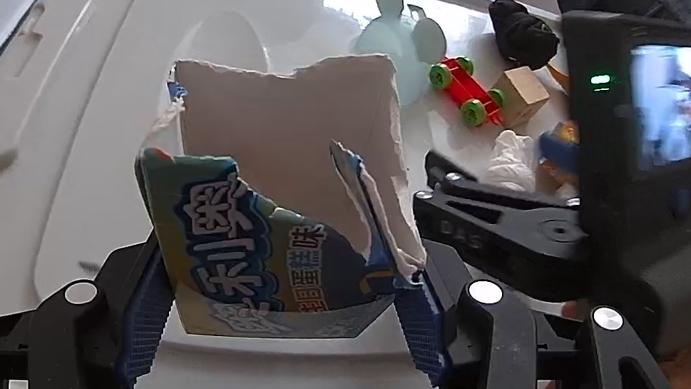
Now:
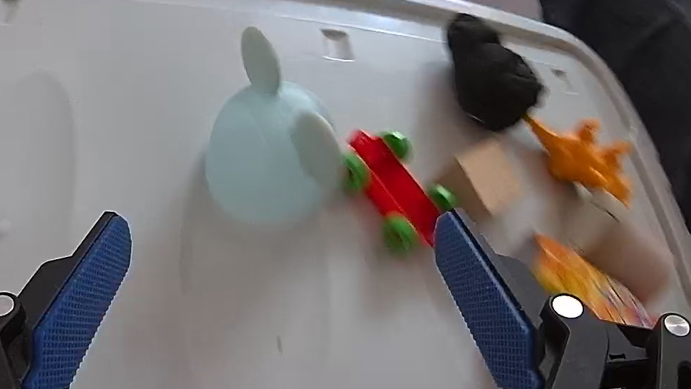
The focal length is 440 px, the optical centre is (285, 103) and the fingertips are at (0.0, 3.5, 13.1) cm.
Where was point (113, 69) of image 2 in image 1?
[276, 12]
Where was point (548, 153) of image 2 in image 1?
[564, 92]
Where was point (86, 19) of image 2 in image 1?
out of view
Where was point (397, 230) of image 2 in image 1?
[472, 109]
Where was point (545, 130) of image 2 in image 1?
[561, 73]
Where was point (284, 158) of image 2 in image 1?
[409, 52]
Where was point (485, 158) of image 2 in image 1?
[522, 73]
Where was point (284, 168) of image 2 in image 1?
[406, 56]
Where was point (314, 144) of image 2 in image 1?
[430, 41]
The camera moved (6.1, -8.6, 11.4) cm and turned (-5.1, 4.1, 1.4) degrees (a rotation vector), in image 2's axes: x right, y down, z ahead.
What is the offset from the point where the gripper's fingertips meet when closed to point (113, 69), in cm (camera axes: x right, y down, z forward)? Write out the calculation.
In image 1: (276, 12)
Lens distortion: too large to triangulate
Estimated depth ≈ 23.1 cm
Right of the camera ≈ -9.6 cm
Down from the camera ≈ -1.9 cm
From the fingertips = (right, down, depth) - fingertips = (-9.6, -1.9, 23.1) - (0.0, 3.5, 13.1) = (-9.6, -5.4, 10.0) cm
Between the fingers? no
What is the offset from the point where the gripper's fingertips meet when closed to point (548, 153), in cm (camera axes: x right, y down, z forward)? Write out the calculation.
In image 1: (564, 92)
Lens distortion: too large to triangulate
Estimated depth ≈ 27.6 cm
Right of the camera ≈ 19.0 cm
Down from the camera ≈ 3.7 cm
From the fingertips = (right, down, depth) - fingertips = (19.0, 3.7, 27.6) - (0.0, 3.5, 13.1) = (19.0, 0.2, 14.5) cm
Between the fingers? no
